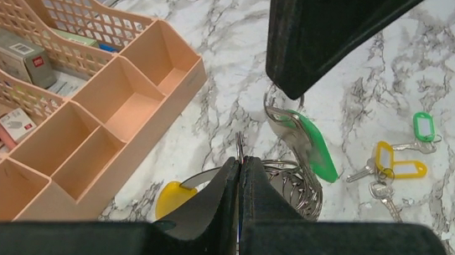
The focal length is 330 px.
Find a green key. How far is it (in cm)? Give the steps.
Pixel: (424, 123)
Edges: (414, 128), (434, 125)
Size in the image = √((434 - 414)² + (128 - 125)²) = 20 px
True size ≈ 2.6 cm
Distance from the camera = focal length · true size / size in the image = 330 · 2.6 / 20 = 42.9 cm
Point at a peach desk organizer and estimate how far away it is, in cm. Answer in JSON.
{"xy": [64, 173], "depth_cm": 33.5}
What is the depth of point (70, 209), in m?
0.319
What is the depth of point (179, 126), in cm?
43.4
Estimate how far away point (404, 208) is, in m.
0.345
